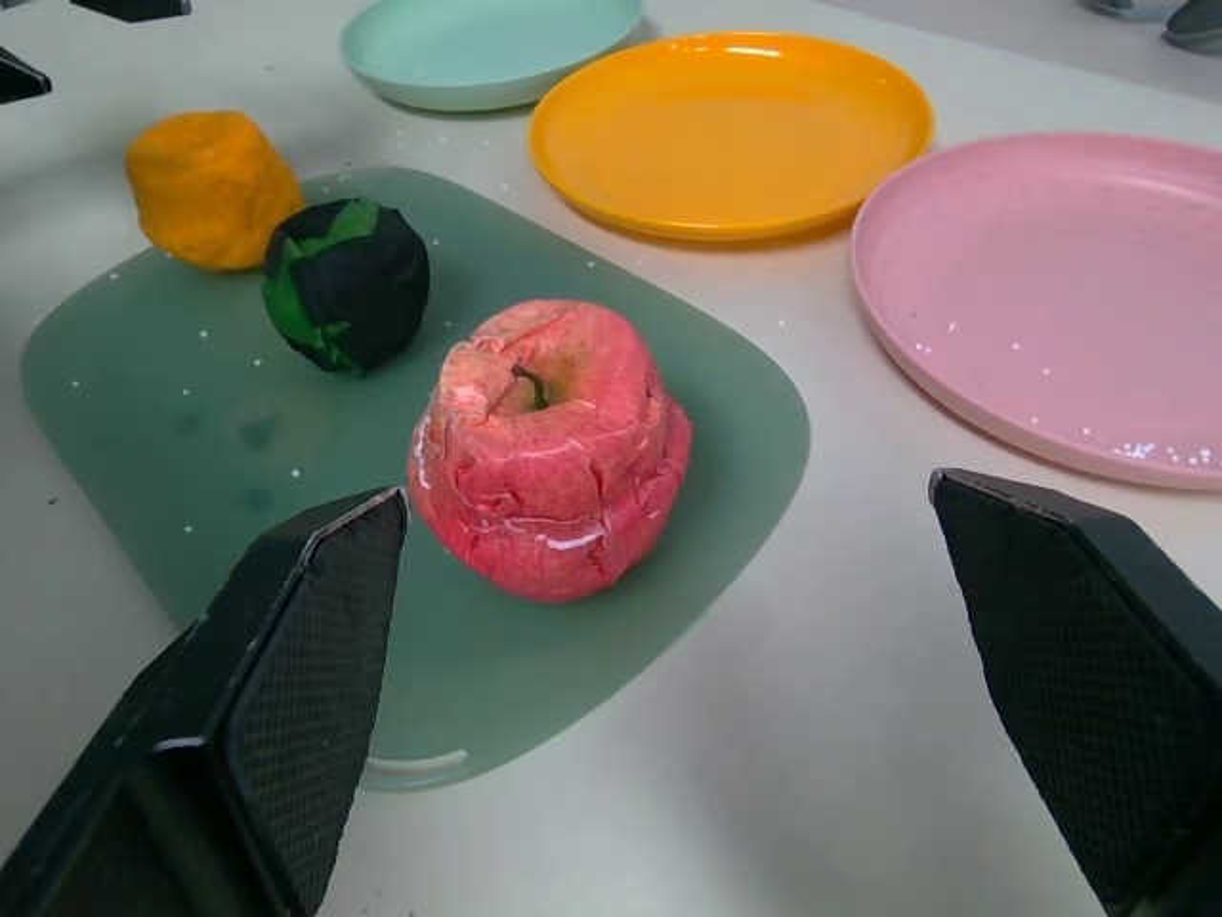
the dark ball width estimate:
57 millimeters.
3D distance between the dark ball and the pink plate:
265 millimeters.
